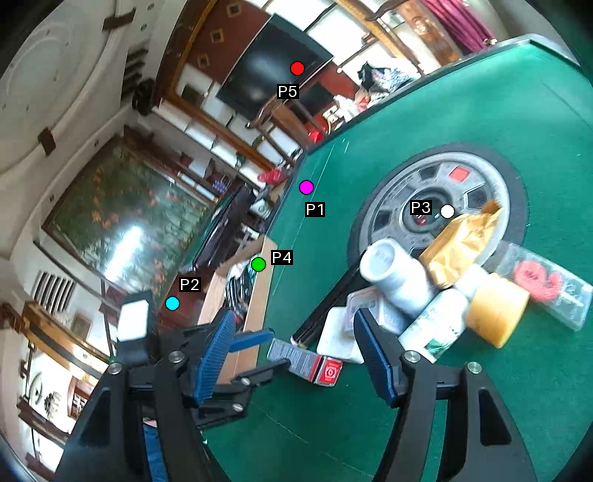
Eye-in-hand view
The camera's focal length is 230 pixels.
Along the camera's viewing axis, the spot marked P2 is 8.8ft out.
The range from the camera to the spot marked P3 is 0.7ft.
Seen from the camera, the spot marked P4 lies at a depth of 1.4ft.
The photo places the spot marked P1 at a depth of 1.9ft.
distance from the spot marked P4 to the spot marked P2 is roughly 9.2ft
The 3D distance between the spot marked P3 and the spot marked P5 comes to 7.1ft.
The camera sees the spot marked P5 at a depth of 5.2ft.
